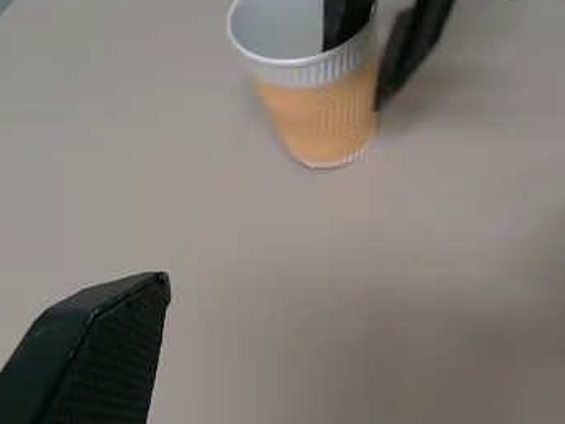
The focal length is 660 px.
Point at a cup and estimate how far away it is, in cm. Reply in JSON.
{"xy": [318, 93], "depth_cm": 31.3}
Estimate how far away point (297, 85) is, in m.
0.305
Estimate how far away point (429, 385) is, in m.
0.266
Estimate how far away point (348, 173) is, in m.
0.352
